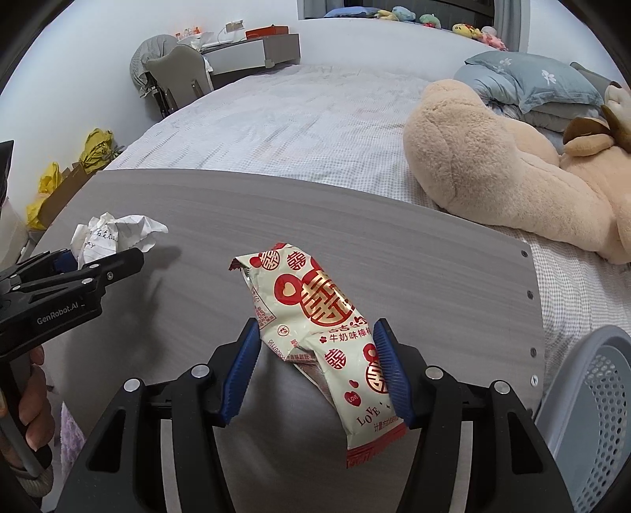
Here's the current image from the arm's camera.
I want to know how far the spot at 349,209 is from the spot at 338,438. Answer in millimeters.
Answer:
Around 171 millimeters.
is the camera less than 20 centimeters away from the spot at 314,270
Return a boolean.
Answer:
true
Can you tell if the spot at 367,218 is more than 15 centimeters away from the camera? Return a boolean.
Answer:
true
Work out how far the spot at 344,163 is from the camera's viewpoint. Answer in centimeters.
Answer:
Maybe 41 centimeters.
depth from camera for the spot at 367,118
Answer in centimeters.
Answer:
It's roughly 56 centimeters from the lens.
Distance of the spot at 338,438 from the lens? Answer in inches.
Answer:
4 inches from the camera.
